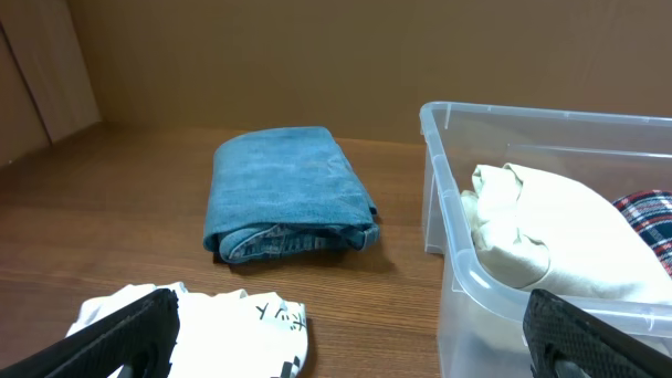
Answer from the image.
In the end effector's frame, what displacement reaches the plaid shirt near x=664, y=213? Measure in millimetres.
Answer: Measured from the fingertips in the gripper frame, the plaid shirt near x=664, y=213 lies 291 millimetres to the right, 103 millimetres down and 216 millimetres forward.
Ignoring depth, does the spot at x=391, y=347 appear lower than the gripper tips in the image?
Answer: Yes.
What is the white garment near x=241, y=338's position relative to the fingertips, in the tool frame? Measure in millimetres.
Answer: About 77 millimetres to the left, 132 millimetres down and 100 millimetres forward.
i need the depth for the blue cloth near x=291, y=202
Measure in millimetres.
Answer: It's roughly 359 millimetres from the lens.
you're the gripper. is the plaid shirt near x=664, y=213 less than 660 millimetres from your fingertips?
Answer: yes
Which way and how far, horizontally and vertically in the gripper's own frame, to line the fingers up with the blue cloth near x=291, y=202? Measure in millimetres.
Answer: In the end effector's frame, pointing the fingers straight at the blue cloth near x=291, y=202 calls for a shift of 63 millimetres to the left and 106 millimetres down.
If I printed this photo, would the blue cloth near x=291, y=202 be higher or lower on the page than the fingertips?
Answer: In the photo, the blue cloth near x=291, y=202 appears higher than the fingertips.
